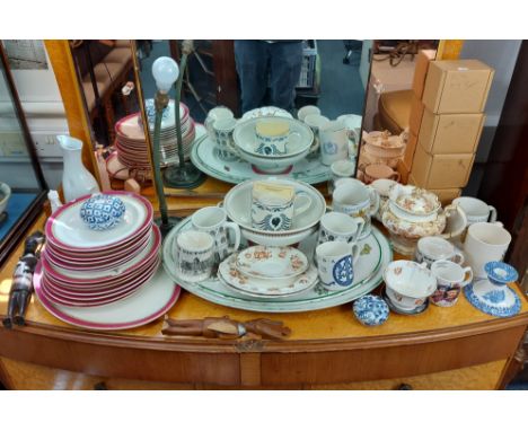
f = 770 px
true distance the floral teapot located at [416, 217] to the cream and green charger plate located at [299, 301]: 0.32 m
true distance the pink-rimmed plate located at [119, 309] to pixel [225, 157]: 0.48 m
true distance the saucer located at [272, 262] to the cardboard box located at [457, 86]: 0.54 m
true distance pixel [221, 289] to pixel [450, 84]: 0.65 m
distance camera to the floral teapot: 1.63 m
